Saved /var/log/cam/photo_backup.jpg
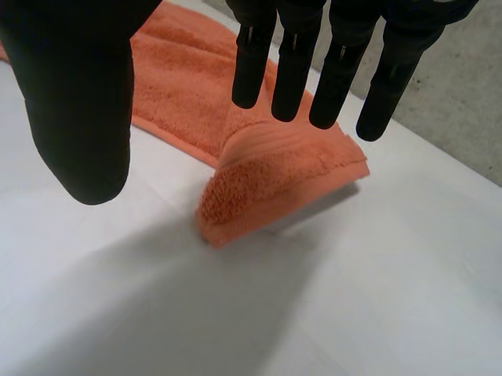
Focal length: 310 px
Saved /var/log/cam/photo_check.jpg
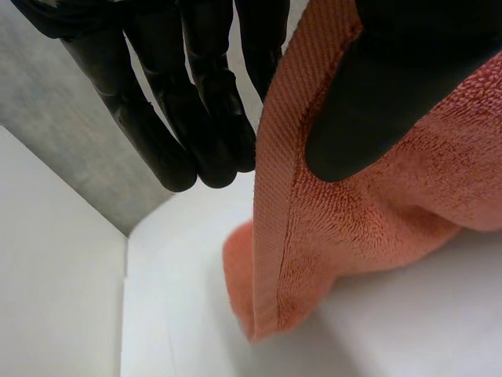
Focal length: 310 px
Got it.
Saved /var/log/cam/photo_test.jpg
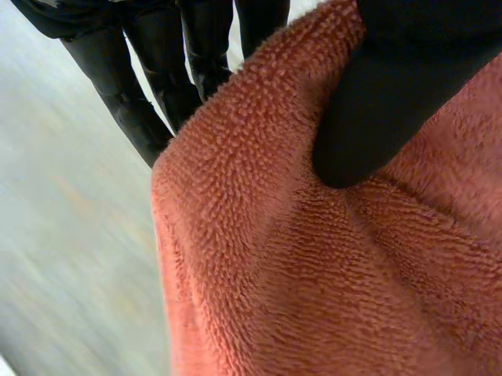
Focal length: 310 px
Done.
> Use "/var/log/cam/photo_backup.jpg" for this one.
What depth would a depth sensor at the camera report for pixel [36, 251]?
214 mm
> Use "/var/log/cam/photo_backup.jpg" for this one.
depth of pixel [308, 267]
270 mm
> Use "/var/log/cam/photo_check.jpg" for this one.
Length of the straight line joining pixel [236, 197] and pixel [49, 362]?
312 mm
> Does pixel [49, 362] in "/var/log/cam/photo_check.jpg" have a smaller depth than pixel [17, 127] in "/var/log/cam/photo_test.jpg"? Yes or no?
Yes
